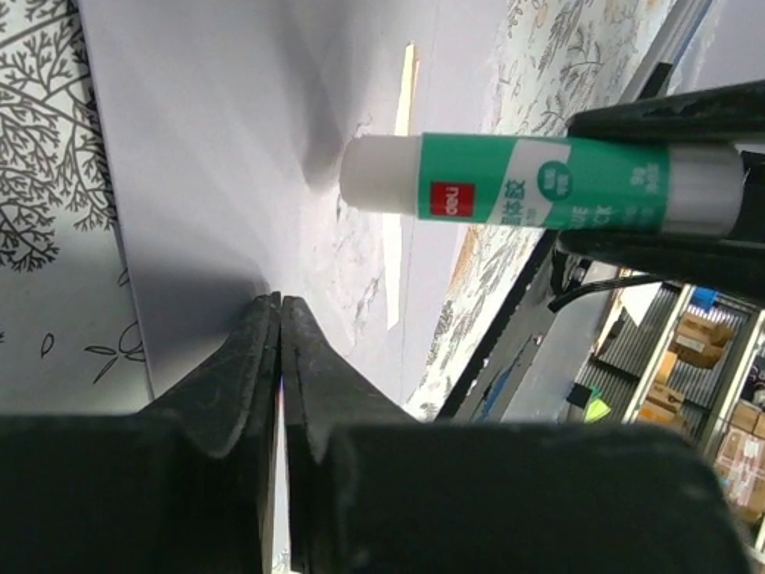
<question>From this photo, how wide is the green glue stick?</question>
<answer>0.02 m</answer>
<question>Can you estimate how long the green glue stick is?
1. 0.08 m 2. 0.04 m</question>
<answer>1</answer>
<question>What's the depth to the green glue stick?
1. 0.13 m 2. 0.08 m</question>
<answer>1</answer>
